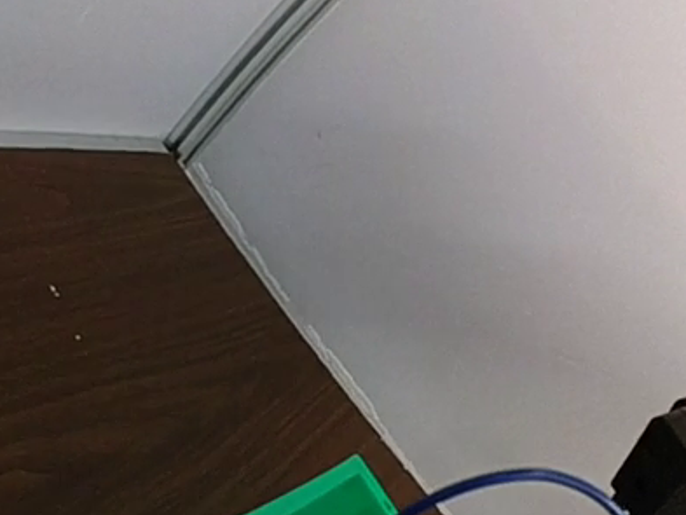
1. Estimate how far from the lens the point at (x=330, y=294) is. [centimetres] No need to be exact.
58 cm.
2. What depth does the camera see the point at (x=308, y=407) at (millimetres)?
459 mm.
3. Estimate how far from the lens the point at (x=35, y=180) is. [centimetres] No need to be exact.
40 cm.
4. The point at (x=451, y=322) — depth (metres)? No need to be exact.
0.53 m.
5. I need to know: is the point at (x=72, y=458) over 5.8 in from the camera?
Yep.
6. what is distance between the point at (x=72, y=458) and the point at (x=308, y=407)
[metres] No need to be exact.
0.22 m.
